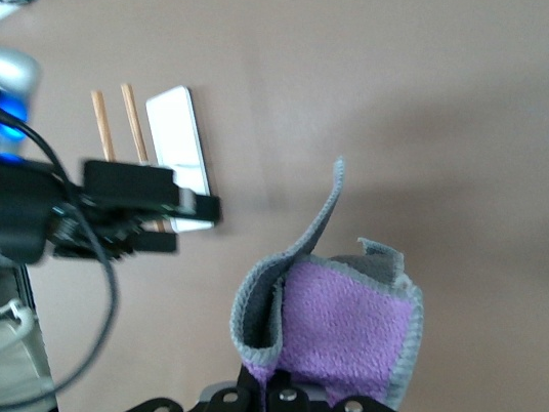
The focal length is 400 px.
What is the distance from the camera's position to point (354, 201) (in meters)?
0.525

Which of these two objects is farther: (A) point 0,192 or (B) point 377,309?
(A) point 0,192

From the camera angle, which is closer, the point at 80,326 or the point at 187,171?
the point at 187,171

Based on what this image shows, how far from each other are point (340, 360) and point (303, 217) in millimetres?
452

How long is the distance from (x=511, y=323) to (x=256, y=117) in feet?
1.420

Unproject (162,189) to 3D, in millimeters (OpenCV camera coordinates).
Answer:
(-87, -13, 315)

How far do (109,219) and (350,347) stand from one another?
0.792ft

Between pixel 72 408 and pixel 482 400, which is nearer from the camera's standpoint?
pixel 482 400

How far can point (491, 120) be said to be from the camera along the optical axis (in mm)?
419

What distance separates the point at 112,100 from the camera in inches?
30.99

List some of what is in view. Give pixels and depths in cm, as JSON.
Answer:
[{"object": "towel", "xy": [346, 328], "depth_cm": 12.8}]

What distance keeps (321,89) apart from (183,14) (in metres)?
0.285

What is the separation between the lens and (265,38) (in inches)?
22.43

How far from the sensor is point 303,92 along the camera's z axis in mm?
547

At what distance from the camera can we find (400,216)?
491 mm

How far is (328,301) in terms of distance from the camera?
5.20 inches

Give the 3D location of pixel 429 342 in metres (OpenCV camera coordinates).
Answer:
(0.199, 0.176, 0.492)

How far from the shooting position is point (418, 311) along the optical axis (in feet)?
0.429
